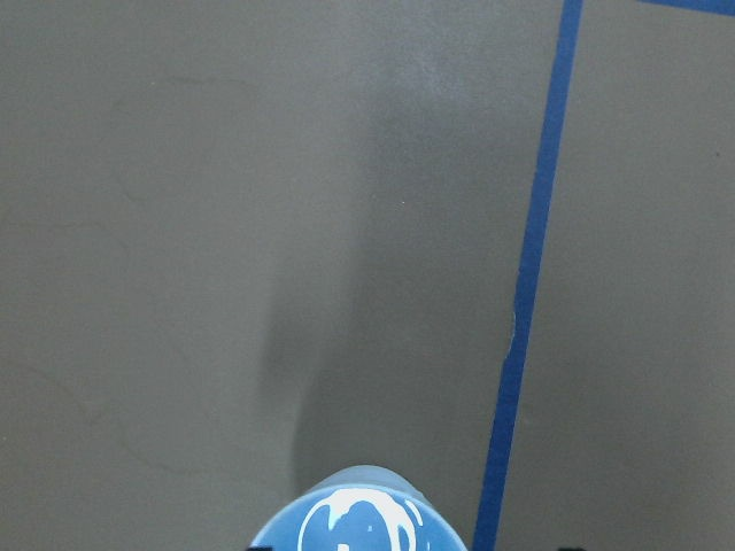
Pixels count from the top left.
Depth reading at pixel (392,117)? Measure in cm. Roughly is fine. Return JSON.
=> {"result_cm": 28}
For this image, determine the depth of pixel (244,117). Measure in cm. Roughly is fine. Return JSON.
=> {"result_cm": 28}
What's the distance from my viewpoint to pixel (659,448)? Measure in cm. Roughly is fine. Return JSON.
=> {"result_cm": 25}
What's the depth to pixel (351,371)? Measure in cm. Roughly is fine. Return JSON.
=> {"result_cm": 26}
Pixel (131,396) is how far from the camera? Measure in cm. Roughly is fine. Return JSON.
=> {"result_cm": 26}
